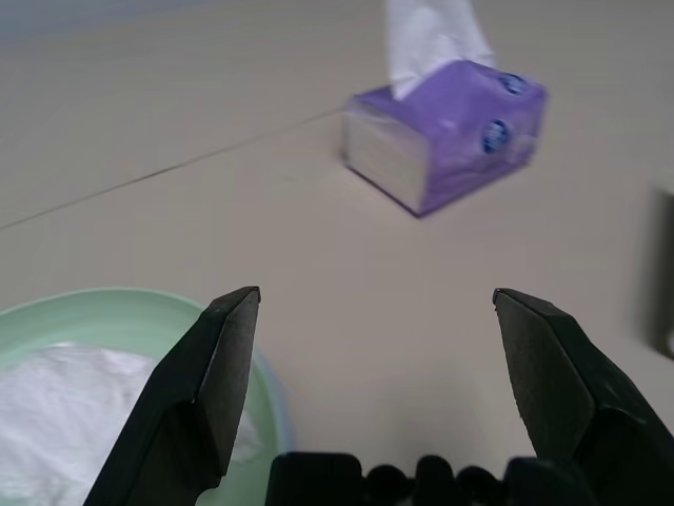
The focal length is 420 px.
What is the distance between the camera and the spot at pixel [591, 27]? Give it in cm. 55.5 cm
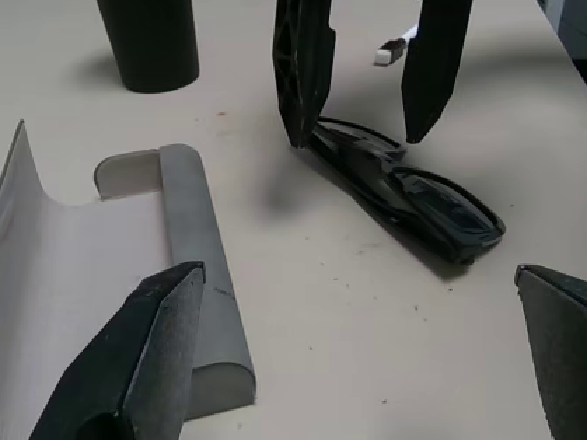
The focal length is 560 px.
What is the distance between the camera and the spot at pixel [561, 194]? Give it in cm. 27.0 cm
